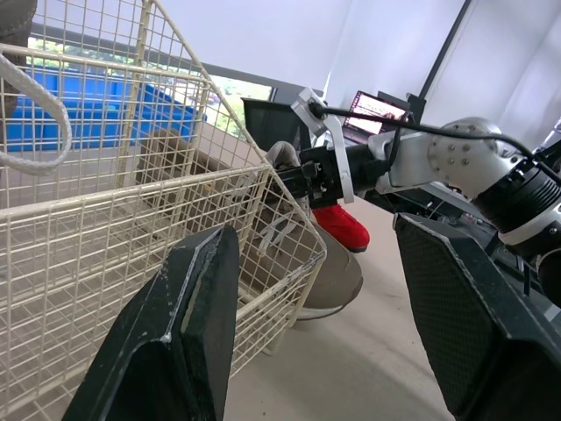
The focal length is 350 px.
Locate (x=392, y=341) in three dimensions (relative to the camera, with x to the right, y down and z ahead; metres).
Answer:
(0.109, 0.132, 0.346)

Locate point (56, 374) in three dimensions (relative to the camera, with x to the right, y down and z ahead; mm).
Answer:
(-136, 98, 205)

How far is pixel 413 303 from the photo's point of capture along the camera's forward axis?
0.09 metres

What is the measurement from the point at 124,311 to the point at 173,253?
15mm

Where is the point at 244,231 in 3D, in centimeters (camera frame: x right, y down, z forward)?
(-3.1, 1.7, 27.6)

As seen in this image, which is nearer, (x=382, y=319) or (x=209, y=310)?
(x=209, y=310)

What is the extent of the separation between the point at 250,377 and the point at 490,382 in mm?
226

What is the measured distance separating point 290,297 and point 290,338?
2.41 inches

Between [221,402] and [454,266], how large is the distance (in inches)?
2.18

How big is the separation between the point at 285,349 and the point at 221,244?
24.0cm

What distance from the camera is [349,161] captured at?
320mm

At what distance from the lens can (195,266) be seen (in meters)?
0.07

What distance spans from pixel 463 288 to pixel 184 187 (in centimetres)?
14.8

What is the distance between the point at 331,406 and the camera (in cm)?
25.8

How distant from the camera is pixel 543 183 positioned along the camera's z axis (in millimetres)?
273

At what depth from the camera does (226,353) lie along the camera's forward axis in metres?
0.08

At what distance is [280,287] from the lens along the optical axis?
228mm

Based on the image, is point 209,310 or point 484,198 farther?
point 484,198

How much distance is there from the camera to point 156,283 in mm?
67

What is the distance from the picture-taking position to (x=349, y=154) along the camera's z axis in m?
0.32
